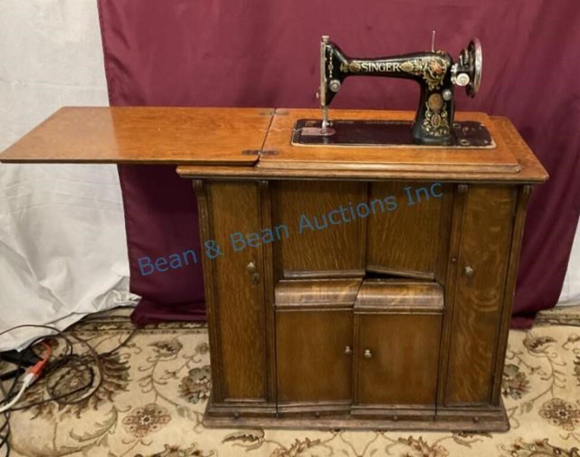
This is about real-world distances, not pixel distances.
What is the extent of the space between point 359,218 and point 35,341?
3.88 feet

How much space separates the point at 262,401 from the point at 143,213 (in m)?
0.70

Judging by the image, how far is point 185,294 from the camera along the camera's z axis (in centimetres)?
219

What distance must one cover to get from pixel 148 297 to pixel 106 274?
0.58 ft

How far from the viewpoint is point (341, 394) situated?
5.77ft

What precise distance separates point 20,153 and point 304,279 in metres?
0.72

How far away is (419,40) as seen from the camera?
1801 mm

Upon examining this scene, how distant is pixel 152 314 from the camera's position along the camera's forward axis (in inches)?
86.7

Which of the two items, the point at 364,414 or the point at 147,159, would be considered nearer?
the point at 147,159

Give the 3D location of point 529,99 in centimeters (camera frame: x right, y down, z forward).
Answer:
(69, -37, 189)

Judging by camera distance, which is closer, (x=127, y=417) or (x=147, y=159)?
(x=147, y=159)

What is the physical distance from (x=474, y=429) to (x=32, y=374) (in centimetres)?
128

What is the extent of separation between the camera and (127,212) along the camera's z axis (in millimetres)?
2055

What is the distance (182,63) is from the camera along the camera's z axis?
1854 mm

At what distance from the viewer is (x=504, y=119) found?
1.74 m

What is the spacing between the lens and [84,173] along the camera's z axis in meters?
2.09

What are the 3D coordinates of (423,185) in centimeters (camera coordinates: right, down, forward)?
(31, -10, 153)

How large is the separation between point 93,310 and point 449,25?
1.44 meters

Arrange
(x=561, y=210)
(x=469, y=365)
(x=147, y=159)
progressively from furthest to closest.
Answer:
(x=561, y=210), (x=469, y=365), (x=147, y=159)

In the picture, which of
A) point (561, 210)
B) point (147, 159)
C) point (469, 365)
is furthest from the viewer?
point (561, 210)

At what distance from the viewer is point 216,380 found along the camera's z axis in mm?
1731

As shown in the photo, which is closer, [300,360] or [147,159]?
[147,159]

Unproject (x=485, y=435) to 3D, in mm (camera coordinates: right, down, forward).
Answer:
(516, 548, 1731)
